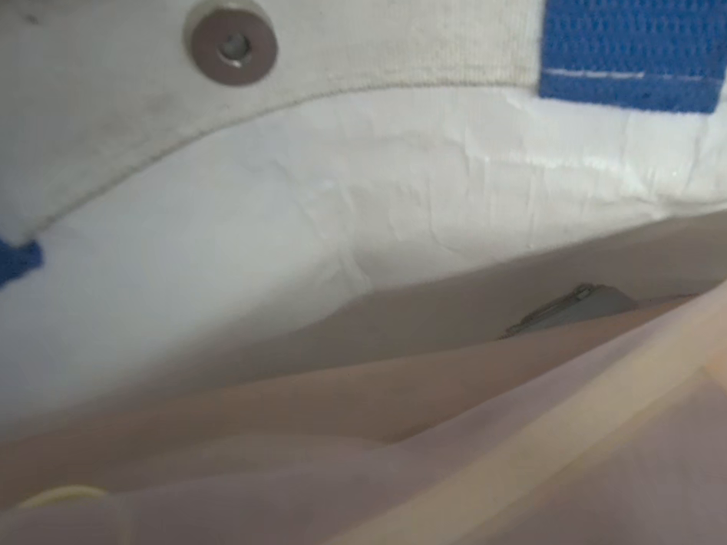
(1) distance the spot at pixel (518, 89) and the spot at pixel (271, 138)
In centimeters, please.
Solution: around 5.8 centimeters
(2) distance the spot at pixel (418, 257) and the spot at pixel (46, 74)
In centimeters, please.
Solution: around 9.9 centimeters
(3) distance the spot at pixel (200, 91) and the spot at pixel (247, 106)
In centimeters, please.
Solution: around 1.0 centimeters
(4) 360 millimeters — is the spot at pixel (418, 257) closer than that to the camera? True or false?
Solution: true
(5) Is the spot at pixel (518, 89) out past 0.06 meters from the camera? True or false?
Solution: true
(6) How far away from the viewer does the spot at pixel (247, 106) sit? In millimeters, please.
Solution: around 116 millimeters
